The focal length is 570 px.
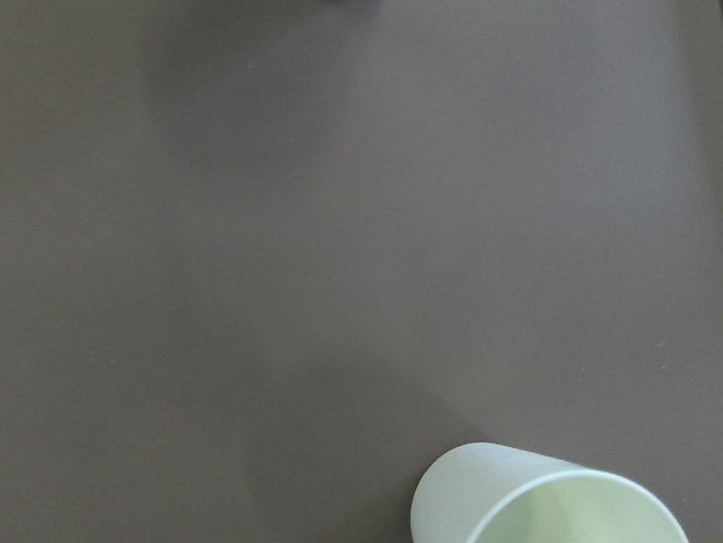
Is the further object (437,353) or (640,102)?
(640,102)

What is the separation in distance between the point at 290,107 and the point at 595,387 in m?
0.168

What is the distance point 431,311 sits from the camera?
0.224m

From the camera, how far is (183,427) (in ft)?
0.677

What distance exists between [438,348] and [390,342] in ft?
0.065

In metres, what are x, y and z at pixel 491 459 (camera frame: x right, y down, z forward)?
(0.044, 0.064, 0.192)

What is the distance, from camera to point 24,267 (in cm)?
20.3

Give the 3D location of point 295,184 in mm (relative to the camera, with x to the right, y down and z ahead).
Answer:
(-26, -34, 220)

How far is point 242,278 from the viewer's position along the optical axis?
21.4 cm

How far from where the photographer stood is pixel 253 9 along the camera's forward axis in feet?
0.730

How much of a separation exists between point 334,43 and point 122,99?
84 millimetres

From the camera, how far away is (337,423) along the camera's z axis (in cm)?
21.5

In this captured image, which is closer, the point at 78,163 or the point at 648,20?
the point at 78,163

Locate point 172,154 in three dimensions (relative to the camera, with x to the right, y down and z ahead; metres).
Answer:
(-0.071, -0.044, 0.213)

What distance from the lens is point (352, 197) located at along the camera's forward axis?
223mm

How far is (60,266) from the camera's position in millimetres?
204

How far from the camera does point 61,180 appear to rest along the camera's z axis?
207mm

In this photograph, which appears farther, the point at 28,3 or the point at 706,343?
the point at 706,343

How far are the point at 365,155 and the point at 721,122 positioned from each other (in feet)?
0.535

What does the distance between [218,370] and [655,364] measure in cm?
17.9

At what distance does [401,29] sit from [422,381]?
14.2 cm
